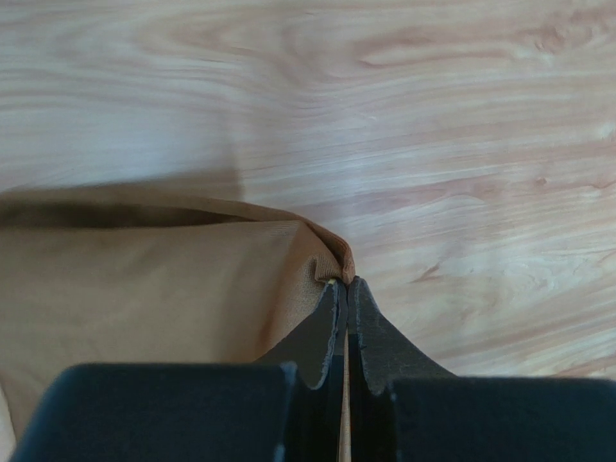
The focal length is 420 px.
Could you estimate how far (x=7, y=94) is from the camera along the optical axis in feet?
0.76

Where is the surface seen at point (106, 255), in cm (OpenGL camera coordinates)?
(-11.8, -1.4, -25.6)

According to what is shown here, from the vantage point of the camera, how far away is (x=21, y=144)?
0.783ft

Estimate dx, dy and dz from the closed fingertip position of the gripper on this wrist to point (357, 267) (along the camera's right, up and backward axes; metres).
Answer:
(0.022, -0.006, -0.152)

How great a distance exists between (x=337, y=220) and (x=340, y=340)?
7.84 inches

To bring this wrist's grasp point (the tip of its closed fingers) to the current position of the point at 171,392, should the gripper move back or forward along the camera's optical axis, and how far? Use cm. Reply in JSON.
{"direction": "back", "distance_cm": 11.5}

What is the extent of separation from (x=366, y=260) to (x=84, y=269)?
179mm

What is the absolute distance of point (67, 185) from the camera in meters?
0.25

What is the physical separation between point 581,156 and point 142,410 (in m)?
0.36

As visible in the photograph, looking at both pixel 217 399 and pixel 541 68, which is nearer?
pixel 217 399

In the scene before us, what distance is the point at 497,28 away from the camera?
0.871 feet

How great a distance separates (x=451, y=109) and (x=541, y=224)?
0.417 ft

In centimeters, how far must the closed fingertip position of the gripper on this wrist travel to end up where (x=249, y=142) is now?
14.3

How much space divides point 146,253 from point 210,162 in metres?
0.07

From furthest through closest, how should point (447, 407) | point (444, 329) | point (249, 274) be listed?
point (444, 329), point (249, 274), point (447, 407)

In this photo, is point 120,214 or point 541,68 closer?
point 120,214

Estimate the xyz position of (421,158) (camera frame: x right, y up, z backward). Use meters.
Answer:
(0.079, 0.050, -0.284)

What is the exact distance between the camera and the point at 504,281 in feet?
1.08

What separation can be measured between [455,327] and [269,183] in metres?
0.19

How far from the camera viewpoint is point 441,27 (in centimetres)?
25.9

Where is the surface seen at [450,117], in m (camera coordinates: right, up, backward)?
(0.098, 0.078, -0.278)

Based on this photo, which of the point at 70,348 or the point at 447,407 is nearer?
the point at 447,407

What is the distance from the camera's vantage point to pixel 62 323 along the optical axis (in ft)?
0.88

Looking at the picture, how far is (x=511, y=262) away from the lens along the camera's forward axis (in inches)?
12.83

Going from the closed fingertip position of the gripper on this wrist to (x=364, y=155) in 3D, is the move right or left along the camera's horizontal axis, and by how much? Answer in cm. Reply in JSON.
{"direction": "right", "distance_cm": 2.3}

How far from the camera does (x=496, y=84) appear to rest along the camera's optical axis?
277mm

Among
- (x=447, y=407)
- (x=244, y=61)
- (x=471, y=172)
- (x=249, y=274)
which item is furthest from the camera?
(x=471, y=172)
